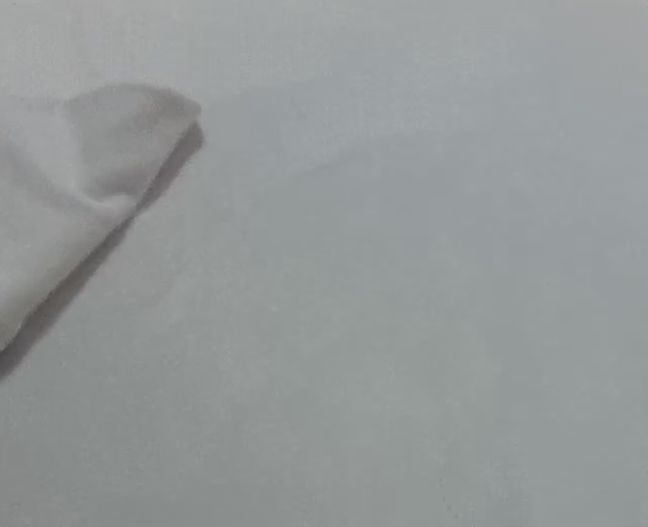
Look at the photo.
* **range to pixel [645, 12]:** 40 cm.
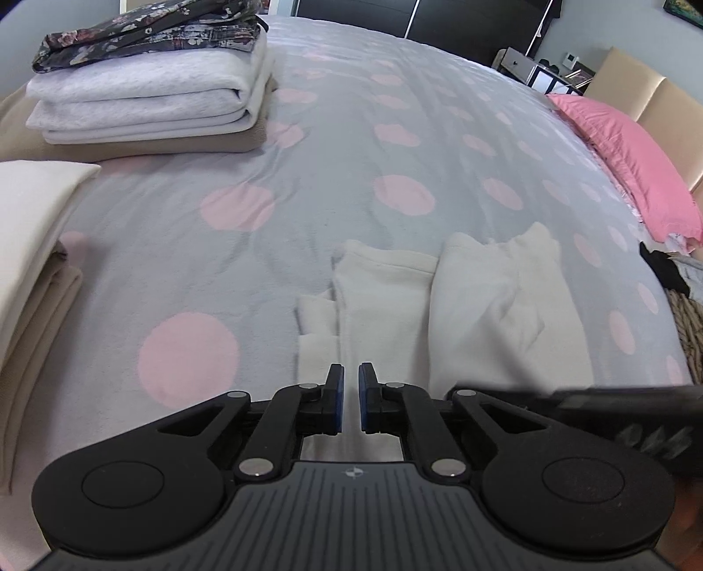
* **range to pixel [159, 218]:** 26 cm.
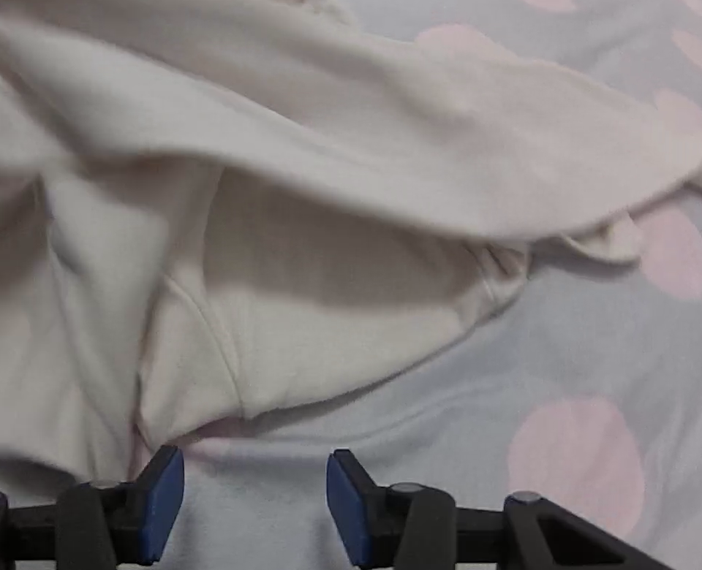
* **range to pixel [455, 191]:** 25 cm.
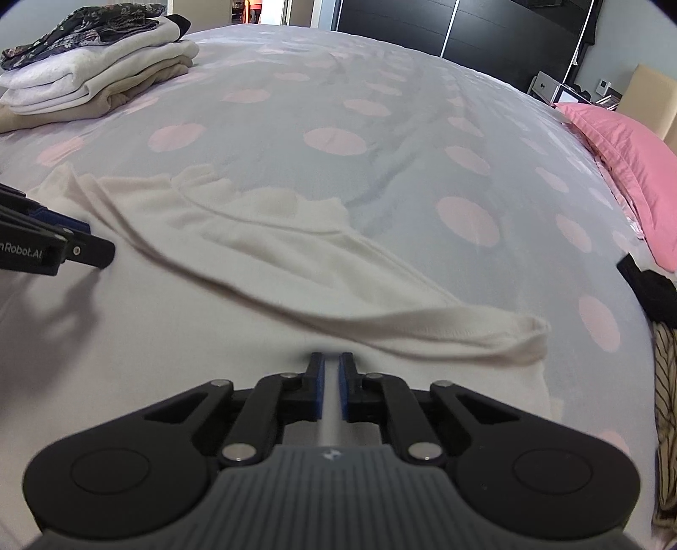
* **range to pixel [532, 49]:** 144 cm.
